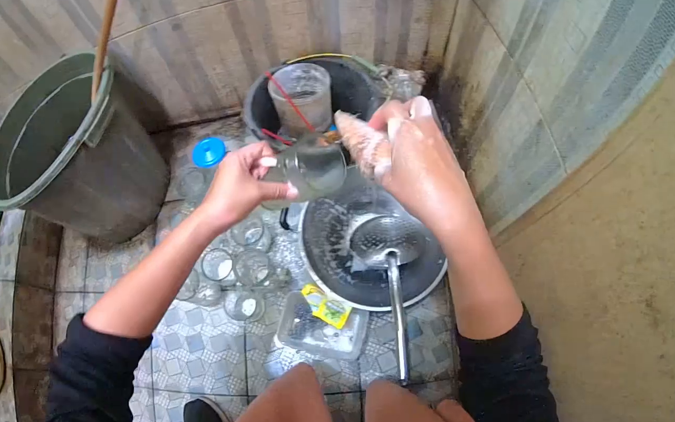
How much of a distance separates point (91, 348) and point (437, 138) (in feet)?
1.23

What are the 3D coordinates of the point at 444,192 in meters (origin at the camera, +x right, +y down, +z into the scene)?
(0.084, -0.015, 0.246)

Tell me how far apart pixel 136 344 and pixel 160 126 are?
2.469ft

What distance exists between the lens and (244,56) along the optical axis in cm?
69.7

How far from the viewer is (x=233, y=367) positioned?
64.3 cm

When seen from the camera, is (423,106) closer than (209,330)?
Yes

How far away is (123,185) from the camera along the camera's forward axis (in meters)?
0.59

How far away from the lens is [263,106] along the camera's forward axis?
2.683 feet

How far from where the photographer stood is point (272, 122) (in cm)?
83.8

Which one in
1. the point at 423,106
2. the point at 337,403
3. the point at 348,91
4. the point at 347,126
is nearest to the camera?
the point at 423,106

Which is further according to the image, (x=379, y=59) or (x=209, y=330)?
(x=379, y=59)

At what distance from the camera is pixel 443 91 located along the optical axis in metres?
0.81

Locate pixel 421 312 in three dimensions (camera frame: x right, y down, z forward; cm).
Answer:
(19.4, 22.3, 68.7)

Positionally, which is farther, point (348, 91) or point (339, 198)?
point (348, 91)

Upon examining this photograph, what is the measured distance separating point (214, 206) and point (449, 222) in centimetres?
22.8

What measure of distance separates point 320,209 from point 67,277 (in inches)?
32.04

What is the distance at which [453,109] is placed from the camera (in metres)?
0.77

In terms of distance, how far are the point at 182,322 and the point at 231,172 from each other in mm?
528

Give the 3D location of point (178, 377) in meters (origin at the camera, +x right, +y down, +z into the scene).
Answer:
(-0.365, 0.396, 0.627)

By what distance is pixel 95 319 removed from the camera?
9.66 inches

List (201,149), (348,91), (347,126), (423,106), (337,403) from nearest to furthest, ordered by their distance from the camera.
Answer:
1. (423,106)
2. (347,126)
3. (337,403)
4. (201,149)
5. (348,91)

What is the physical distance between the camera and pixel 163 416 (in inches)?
22.94

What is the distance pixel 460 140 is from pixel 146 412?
3.438 feet
